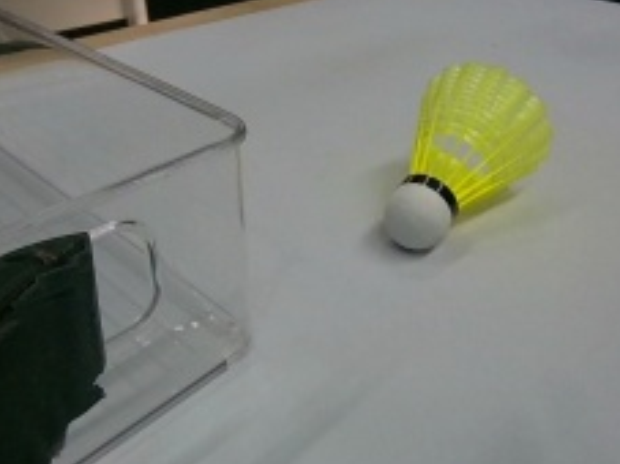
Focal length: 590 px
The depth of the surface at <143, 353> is 171 millimetres.
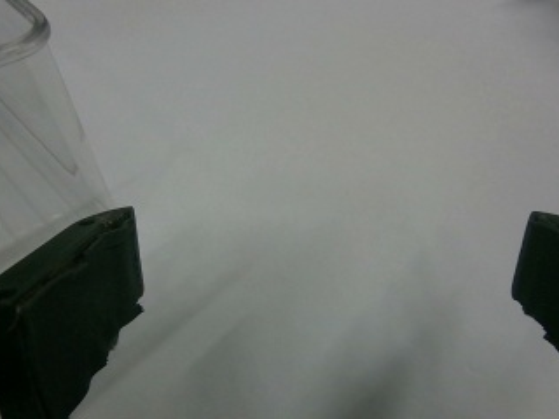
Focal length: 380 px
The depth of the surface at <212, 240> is 144 millimetres.
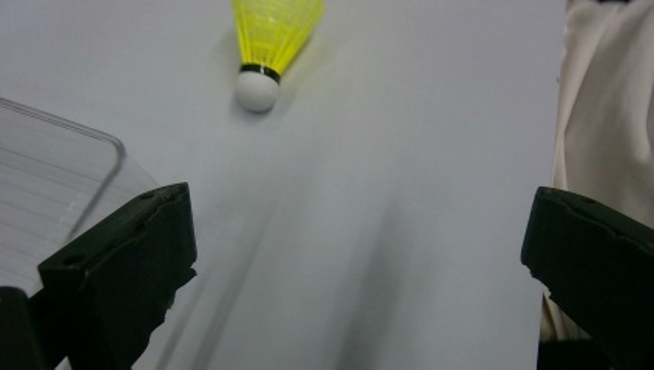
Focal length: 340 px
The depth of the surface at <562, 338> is 173 millimetres.
